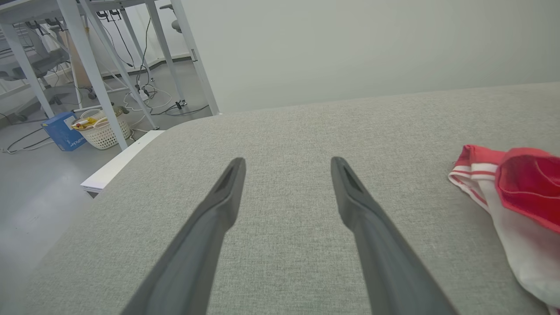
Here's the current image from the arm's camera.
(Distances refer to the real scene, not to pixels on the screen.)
> Please give distance of point (78,291) from point (63,110).
About 2.717 meters.
> Point (250,85) and point (411,223): which one is nearer to the camera?
Point (411,223).
> Let me know the depth of point (447,15).
About 0.483 meters.
> Distance of point (63,110) from the lens?
About 2.006 meters.
> Does point (305,146) lie farther from the camera than point (506,31)? Write 1 for yes and 0 for no.
0
